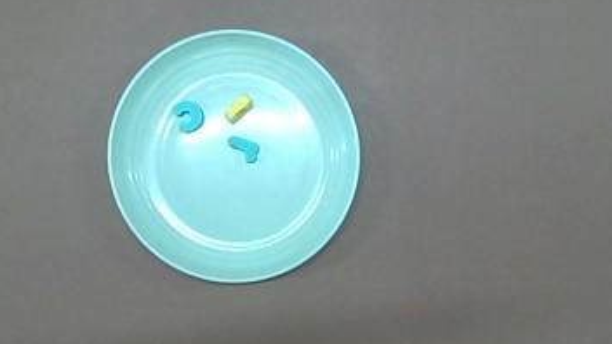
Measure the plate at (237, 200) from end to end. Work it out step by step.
True span ≈ 19.9 cm
Endpoints: (233, 30), (233, 282)
Span in the image = 282 - 30 = 252 px
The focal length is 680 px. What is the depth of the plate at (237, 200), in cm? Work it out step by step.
Depth = focal length × true span / span in the image = 680 × 19.9 / 252 = 53.7 cm
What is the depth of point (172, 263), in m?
0.541
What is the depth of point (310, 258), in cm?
55.9
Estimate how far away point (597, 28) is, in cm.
55.1
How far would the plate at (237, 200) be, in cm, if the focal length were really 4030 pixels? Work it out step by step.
Depth = focal length × true span / span in the image = 4030 × 19.9 / 252 = 318.2 cm
